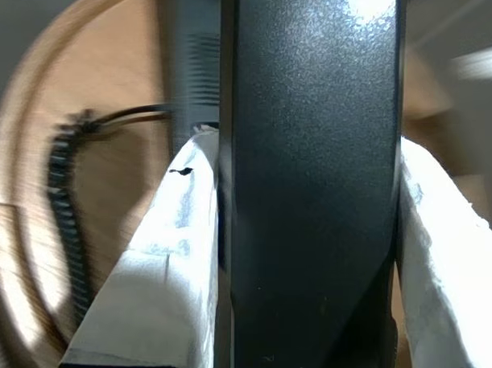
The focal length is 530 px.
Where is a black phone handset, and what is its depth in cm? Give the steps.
Location: (313, 119)
Edge pixels: (222, 158), (395, 162)
Apparent size = sqrt((395 - 222)^2 + (162 - 158)^2) = 173 px
Actual size ≈ 3.5 cm
Distance = focal length * actual size / apparent size = 530 * 3.5 / 173 = 10.7 cm
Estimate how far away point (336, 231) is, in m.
0.109
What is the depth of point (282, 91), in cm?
10.6
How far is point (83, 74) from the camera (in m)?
0.372
